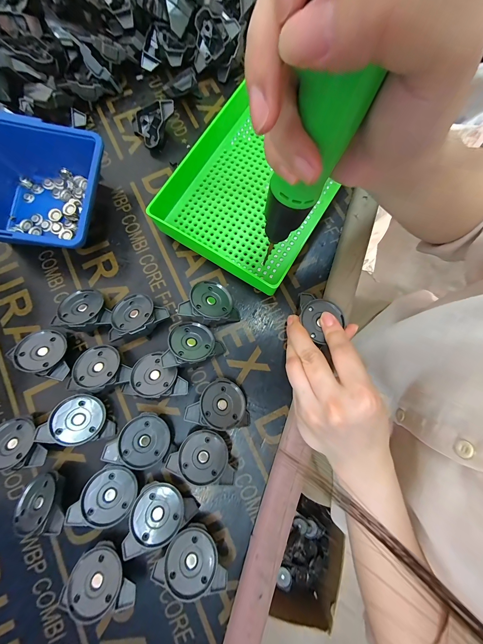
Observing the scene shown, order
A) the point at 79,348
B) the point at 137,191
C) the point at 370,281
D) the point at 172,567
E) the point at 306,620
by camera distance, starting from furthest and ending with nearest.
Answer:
the point at 370,281
the point at 306,620
the point at 137,191
the point at 79,348
the point at 172,567

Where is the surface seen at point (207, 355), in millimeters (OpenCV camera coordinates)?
(-31, 31, 227)

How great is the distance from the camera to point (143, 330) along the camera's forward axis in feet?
0.759

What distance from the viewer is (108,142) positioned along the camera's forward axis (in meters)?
0.293

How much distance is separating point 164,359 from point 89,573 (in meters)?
0.181

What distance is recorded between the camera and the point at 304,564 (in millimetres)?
653

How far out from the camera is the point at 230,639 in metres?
0.203

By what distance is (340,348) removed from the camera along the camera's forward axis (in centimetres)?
19.5

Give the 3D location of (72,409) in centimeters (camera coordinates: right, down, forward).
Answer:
(-15.4, 8.0, 22.2)

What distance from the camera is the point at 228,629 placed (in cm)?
20.5

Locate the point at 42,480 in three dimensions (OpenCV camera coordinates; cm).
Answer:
(-17.7, 14.1, 21.7)

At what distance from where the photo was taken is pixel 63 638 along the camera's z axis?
8.13 inches

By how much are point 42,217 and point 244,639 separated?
1.465 ft

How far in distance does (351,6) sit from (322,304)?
0.182 m

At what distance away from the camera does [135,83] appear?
30.7 centimetres

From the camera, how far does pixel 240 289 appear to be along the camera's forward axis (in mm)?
261

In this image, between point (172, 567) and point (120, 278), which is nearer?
point (172, 567)

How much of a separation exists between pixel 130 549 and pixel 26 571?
108 millimetres

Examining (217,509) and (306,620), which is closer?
(217,509)

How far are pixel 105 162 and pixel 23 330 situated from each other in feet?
0.693

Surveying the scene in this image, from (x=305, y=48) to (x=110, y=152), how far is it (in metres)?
0.298

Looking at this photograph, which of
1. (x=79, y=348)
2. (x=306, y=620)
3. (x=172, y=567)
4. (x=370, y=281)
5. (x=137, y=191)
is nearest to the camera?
(x=172, y=567)

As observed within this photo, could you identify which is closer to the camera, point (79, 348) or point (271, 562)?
point (271, 562)
